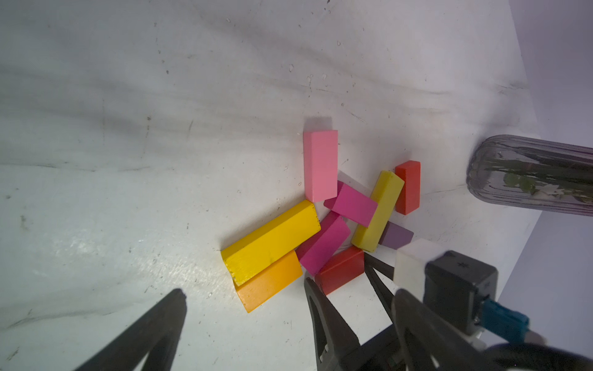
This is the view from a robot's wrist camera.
The shorter orange block at pixel [285, 271] appears at a camera distance of 19.3 centimetres.
From the viewpoint of this photo, the yellow block at pixel [390, 183] is 23.5 centimetres away.
From one end to the other, the shorter orange block at pixel [285, 271] is roughly 5.9 centimetres.
Between the magenta block at pixel [316, 250] and the purple block at pixel [396, 237], the one closer to the camera is the magenta block.
